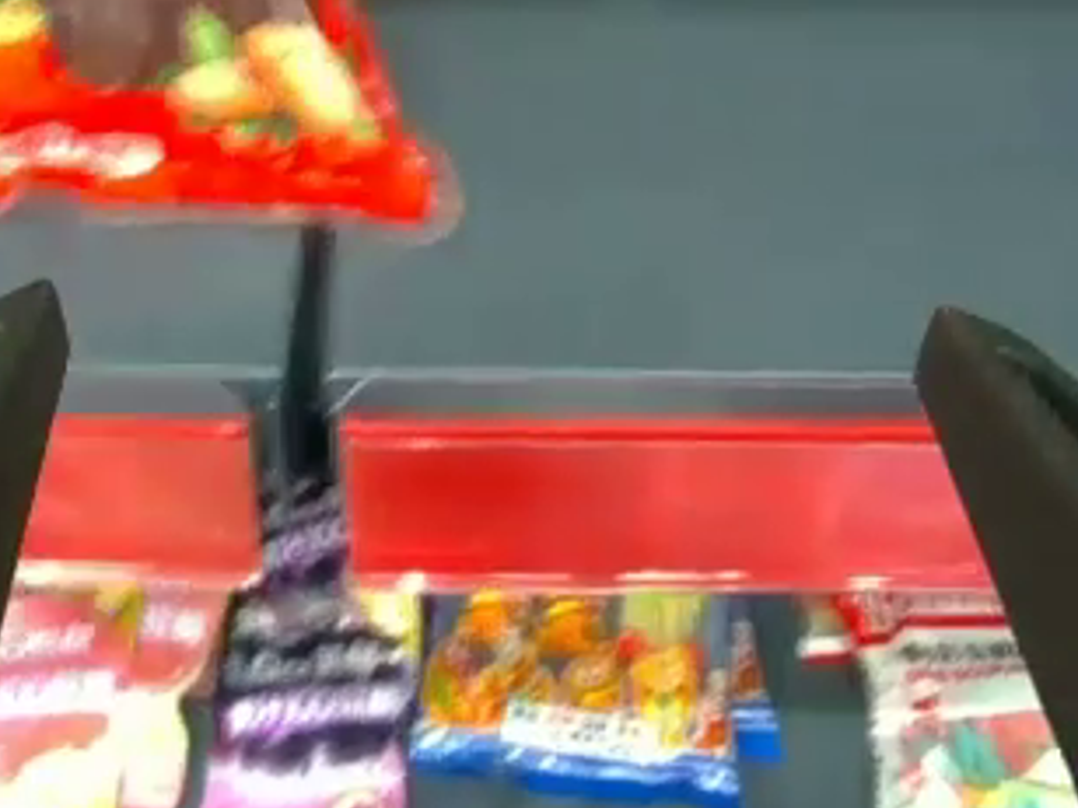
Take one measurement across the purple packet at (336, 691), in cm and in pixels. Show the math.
Physical span ≈ 10.8 cm
Edges: (218, 687), (410, 694)
Span in the image = √((410 - 218)² + (694 - 687)²) = 192 px
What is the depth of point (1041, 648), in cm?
10.1
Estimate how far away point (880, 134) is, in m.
0.285
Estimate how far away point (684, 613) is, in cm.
60.4
